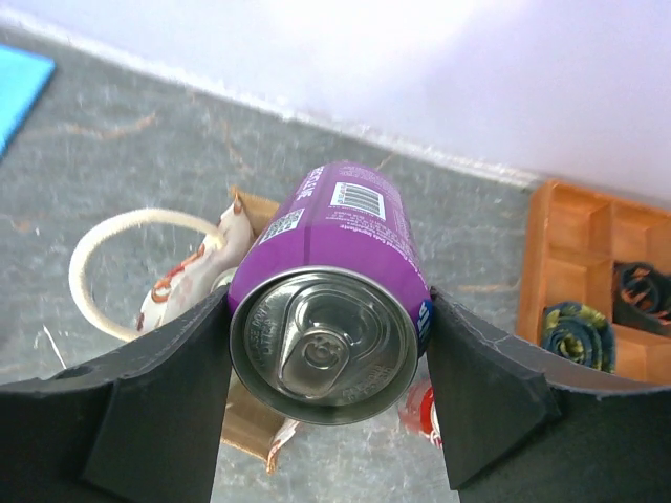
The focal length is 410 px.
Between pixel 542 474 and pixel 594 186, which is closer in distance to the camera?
pixel 542 474

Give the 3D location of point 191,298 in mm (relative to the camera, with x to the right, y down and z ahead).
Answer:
(-135, 43, 384)

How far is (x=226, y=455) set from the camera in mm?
446

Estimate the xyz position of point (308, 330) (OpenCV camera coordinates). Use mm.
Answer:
(-8, 22, 116)

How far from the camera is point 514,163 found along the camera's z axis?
565 millimetres

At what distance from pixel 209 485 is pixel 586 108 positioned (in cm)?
52.2

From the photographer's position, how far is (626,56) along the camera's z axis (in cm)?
39.1

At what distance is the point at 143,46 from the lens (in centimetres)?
55.8

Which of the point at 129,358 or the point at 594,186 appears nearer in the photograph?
the point at 129,358

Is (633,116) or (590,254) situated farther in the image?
(590,254)

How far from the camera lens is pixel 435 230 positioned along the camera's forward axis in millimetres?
549

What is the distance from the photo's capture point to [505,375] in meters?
0.077

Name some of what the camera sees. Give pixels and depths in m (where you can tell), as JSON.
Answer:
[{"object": "canvas bag", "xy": [245, 420]}, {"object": "purple can", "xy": [336, 250], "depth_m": 0.114}]

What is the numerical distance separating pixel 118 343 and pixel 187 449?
1.452 ft

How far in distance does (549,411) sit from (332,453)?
0.444 meters

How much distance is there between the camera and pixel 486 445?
0.085 metres

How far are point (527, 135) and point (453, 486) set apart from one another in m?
0.503

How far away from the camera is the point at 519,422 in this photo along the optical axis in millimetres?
71
